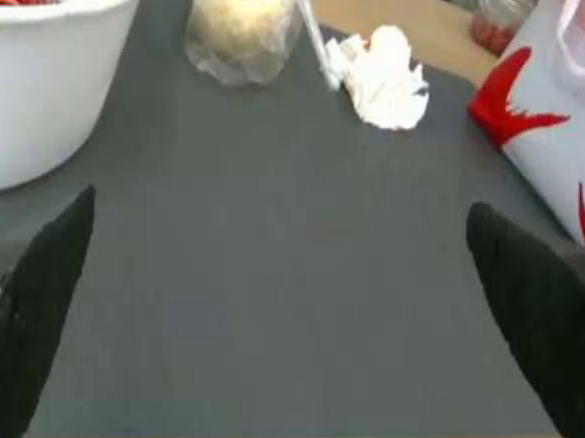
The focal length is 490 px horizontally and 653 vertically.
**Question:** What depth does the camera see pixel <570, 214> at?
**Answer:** Depth: 49.9 centimetres.

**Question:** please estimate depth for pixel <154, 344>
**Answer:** Approximately 23.1 centimetres.

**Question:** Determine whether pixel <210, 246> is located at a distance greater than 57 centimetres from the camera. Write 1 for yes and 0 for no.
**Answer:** 0

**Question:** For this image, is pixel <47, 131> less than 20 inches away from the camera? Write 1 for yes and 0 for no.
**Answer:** 1

